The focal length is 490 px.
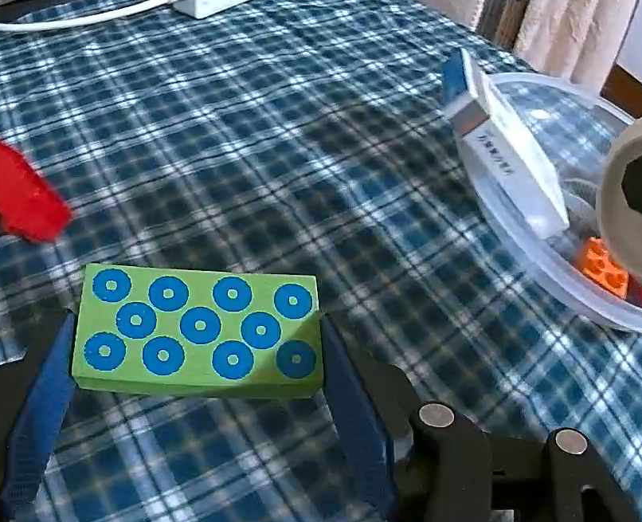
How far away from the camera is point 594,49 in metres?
1.200

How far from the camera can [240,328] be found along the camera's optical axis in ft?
0.380

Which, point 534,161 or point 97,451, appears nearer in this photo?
point 97,451

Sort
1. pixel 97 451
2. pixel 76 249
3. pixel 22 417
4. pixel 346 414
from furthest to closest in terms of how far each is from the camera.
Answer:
pixel 76 249 > pixel 97 451 > pixel 346 414 > pixel 22 417

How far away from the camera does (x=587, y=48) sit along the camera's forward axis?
1.197 metres

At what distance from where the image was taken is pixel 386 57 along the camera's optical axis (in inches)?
14.96

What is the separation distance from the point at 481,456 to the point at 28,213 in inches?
7.97

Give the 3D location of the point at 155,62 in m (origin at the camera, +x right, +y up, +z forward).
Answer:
(-0.116, 0.143, 0.318)

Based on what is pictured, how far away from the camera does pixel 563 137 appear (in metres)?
0.356

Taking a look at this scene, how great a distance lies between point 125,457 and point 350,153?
0.207 m

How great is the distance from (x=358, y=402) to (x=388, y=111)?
10.51 inches

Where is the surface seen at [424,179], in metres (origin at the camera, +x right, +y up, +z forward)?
(0.063, 0.046, 0.287)

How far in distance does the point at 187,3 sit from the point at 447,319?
12.81 inches

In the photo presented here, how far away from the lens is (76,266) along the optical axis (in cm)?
20.5

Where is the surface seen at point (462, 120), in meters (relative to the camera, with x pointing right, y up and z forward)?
(0.072, 0.066, 0.230)

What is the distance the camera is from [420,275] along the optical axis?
243 millimetres

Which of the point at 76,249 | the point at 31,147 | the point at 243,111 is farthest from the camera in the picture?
the point at 243,111

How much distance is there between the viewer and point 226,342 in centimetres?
11.3

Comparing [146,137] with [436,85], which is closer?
[146,137]

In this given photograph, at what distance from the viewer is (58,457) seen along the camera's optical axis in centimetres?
15.4

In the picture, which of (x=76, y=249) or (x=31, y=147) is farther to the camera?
(x=31, y=147)

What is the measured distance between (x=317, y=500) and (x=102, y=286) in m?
0.115

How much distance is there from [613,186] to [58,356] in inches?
6.77
